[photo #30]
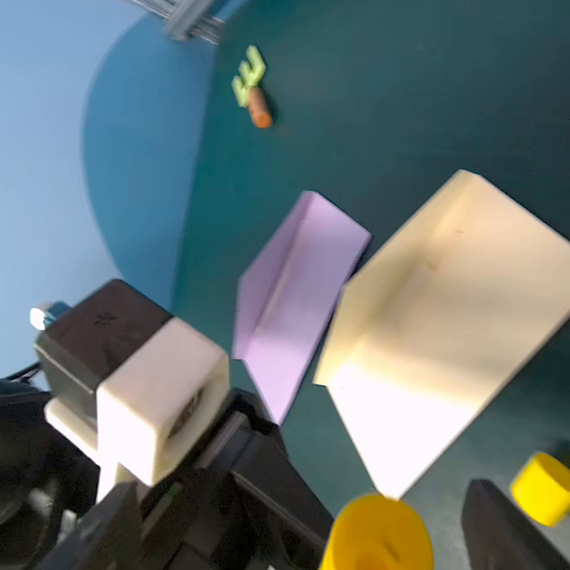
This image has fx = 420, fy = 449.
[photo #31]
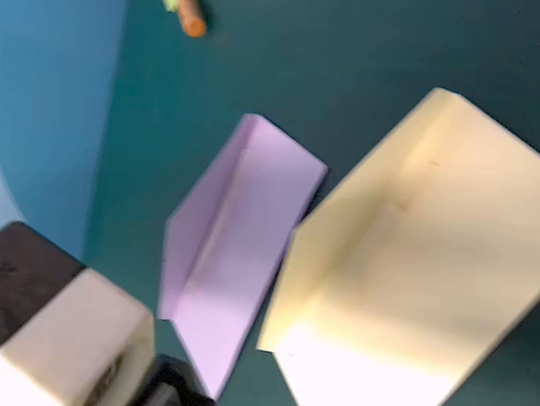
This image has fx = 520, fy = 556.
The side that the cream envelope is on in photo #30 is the right.
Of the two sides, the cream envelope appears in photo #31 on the right.
